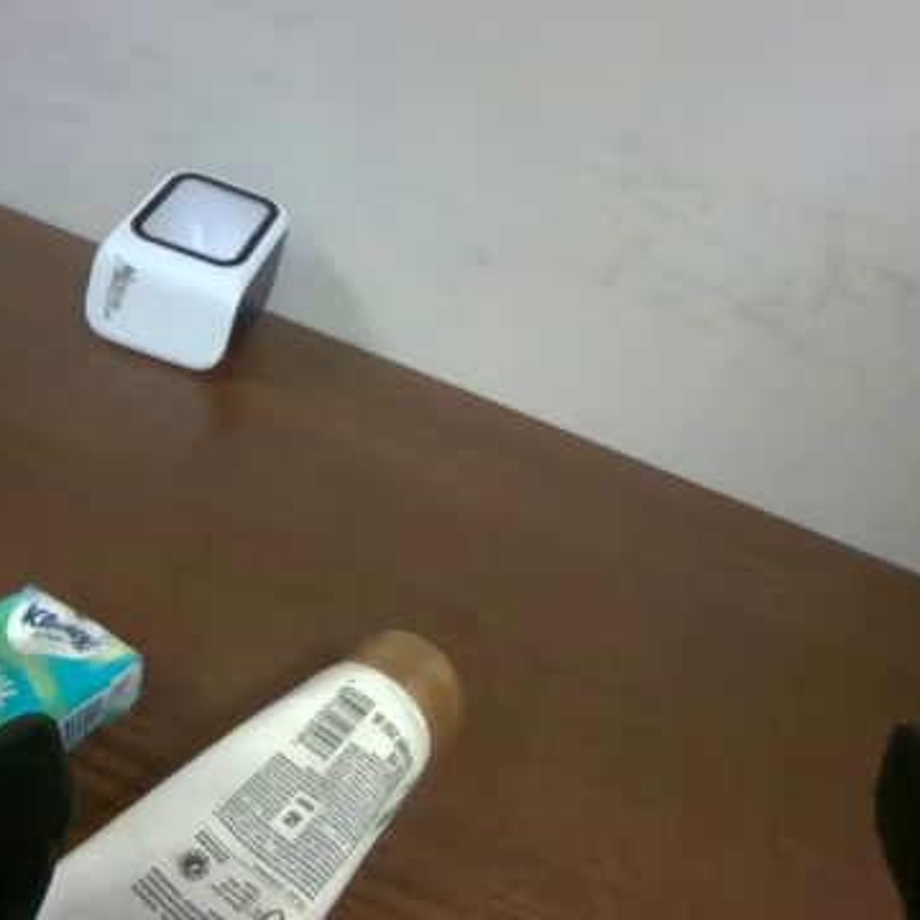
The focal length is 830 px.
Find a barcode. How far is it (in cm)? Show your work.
Pixel: (351, 704)
Edges: (309, 750), (363, 692)
Size in the image = √((363 − 309)² + (750 − 692)²) = 79 px
Physical size ≈ 2.4 cm
Depth = focal length × physical size / size in the image = 830 × 2.4 / 79 = 25.2 cm
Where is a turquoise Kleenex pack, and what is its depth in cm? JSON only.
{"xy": [26, 660], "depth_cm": 26.0}
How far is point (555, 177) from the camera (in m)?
0.56
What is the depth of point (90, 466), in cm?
40.3
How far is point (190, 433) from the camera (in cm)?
46.0
